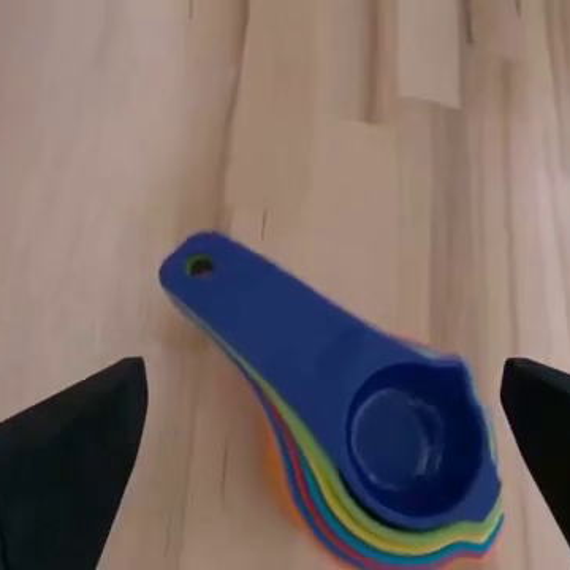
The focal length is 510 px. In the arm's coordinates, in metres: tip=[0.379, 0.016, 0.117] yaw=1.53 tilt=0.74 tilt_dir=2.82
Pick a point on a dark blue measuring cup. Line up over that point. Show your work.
Dark blue measuring cup: at (380, 398)
Where the gripper would land: (270, 407)
Gap right in the picture ~ 0.040 m
Gap up in the picture ~ 0.005 m
Picture right, in the arm's axes = (cos(yaw), sin(yaw)) = (cos(1.53), sin(1.53)) = (0.041, 0.999)
Picture up, in the arm's axes = (-sin(yaw), cos(yaw)) = (-0.999, 0.041)
Move = gap right * picture right + gap up * picture up = 0.040 * (0.041, 0.999) + 0.005 * (-0.999, 0.041) = (-0.003, 0.040) m
Target = tip + move = (0.379, 0.016) + (-0.003, 0.040) = (0.376, 0.056) m
Distance to move = sqrt((-0.003)**2 + 0.040**2) = 0.040 m
Lined up before the move (within 0.02 m)? 0.040 >= 0.02, so no
